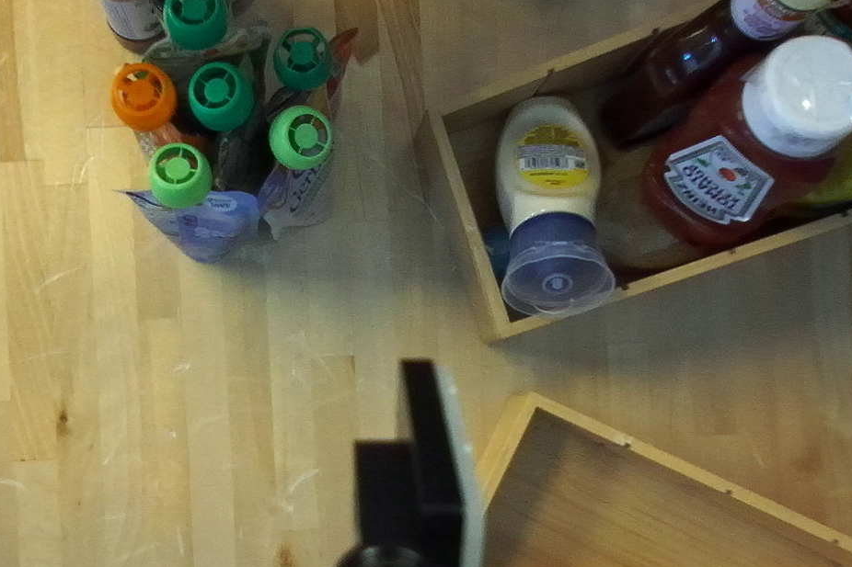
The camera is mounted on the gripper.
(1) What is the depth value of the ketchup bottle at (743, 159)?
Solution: Approximately 49.5 centimetres
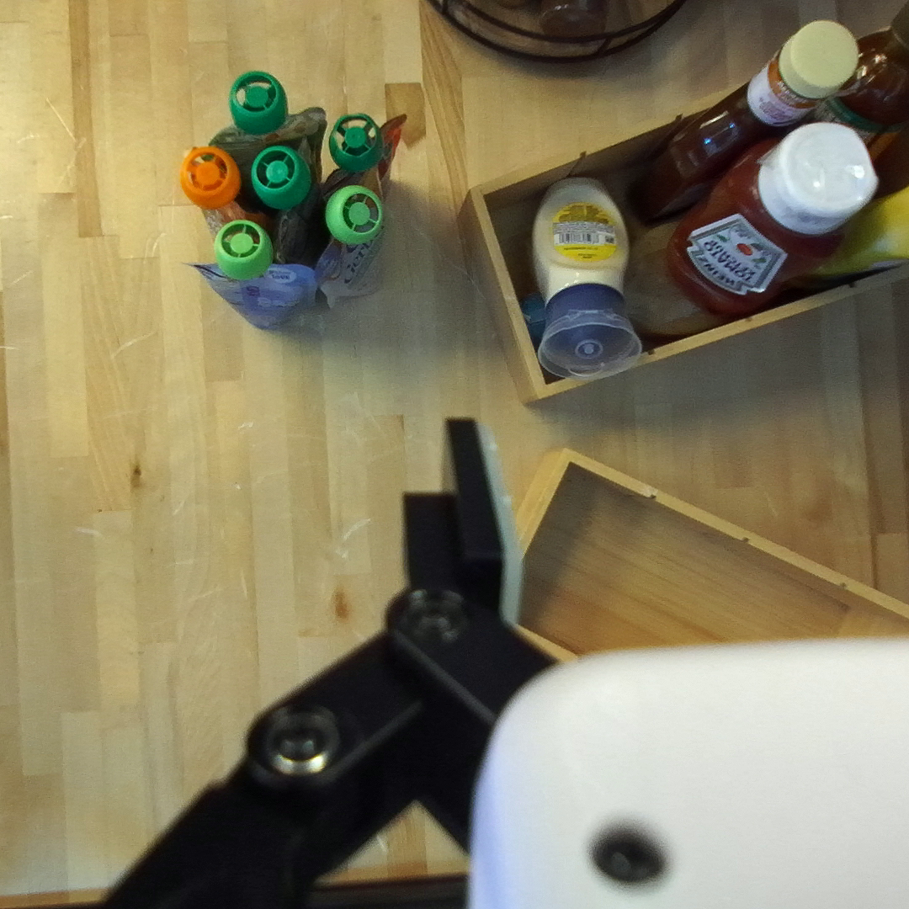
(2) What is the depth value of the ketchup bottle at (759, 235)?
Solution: Approximately 49.5 centimetres
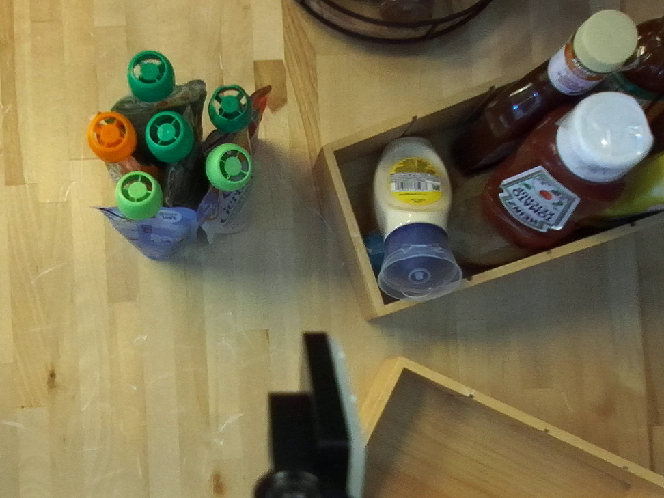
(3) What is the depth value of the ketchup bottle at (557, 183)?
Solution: Approximately 49.5 centimetres
